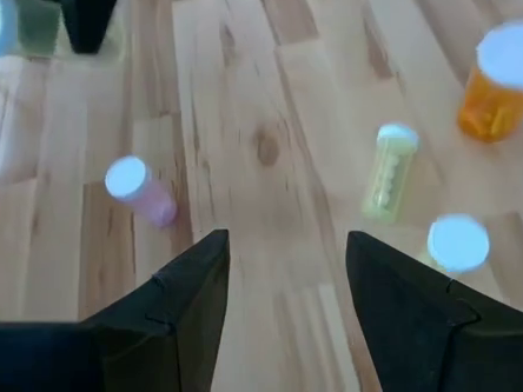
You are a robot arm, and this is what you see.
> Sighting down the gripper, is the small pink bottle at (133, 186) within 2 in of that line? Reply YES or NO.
NO
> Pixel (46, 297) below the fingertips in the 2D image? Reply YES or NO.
YES
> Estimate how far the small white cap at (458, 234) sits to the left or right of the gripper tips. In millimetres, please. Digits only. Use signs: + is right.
83
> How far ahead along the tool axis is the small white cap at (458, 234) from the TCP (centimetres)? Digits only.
6.4
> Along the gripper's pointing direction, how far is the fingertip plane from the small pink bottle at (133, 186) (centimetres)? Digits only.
11.5
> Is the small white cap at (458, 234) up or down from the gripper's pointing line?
down
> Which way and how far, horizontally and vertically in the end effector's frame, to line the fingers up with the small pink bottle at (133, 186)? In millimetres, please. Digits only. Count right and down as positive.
[-86, 24]
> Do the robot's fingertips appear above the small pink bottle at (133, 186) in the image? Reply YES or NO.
NO
